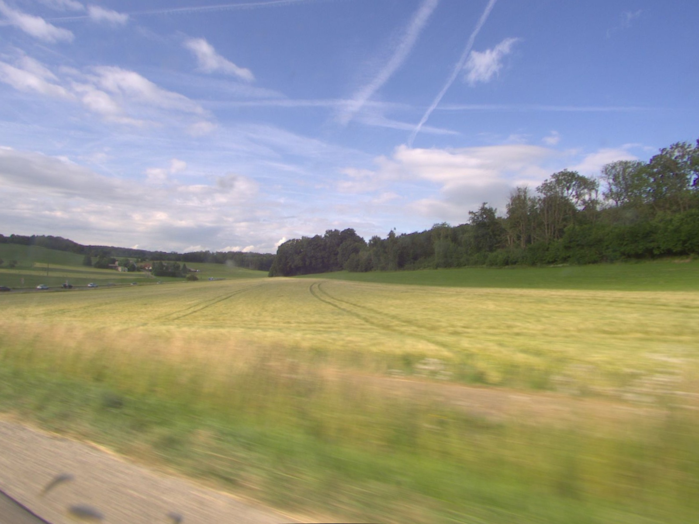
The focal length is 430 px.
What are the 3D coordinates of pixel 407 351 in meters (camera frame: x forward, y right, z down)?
(12.58, 1.68, 2.50)

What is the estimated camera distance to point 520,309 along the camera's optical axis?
2689 cm

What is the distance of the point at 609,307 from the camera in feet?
81.7

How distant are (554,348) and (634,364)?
104 inches

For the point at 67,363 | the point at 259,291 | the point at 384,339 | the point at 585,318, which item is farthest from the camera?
the point at 259,291

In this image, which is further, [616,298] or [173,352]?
[616,298]

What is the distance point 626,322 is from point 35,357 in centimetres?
2084

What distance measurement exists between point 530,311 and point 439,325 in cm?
752

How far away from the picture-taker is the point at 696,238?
77983 millimetres

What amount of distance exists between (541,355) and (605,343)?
2446 millimetres

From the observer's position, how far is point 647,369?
9.48 m

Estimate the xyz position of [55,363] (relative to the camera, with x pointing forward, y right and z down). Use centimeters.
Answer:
(715, -506, 169)

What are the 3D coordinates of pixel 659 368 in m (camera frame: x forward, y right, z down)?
(9.38, 6.57, 2.18)

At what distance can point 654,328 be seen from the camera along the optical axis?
1697 cm

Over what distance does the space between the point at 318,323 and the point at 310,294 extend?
1523 inches

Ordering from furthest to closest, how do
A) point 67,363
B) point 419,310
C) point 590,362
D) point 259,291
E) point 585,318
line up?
point 259,291 > point 419,310 > point 585,318 > point 590,362 > point 67,363

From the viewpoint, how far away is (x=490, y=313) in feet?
81.1

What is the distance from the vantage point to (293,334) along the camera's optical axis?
17.4 m

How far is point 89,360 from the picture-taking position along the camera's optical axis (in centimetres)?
707

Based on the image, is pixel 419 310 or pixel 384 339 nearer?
pixel 384 339

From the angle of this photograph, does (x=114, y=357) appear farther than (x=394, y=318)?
No

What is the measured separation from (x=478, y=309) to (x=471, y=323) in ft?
25.1

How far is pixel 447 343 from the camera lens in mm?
14318
